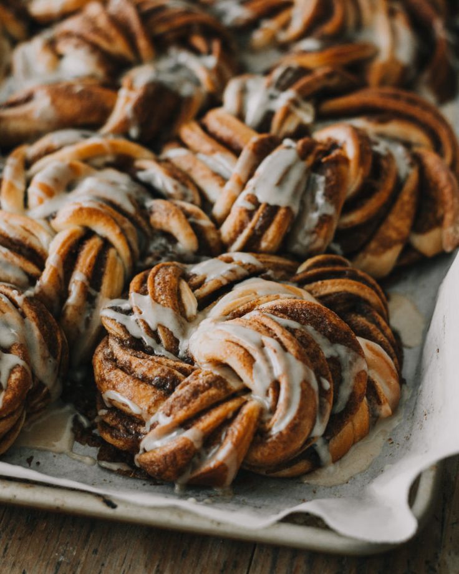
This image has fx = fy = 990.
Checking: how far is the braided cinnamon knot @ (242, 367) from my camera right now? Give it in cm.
approx. 33.5 cm
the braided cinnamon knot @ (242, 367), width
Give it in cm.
approx. 10.5 cm
